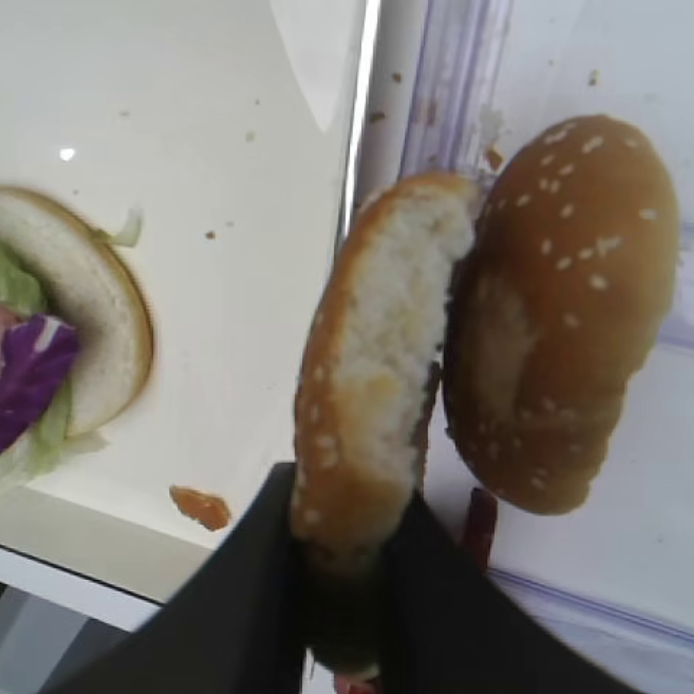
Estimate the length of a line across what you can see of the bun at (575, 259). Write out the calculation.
Physical size ≈ 7.7 cm
Edge pixels: (491, 491), (625, 123)
Size in the image = sqrt((625 - 491)^2 + (491 - 123)^2) = 392 px
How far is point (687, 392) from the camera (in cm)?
19.9
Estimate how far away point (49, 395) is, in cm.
22.8
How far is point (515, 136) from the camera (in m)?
0.18
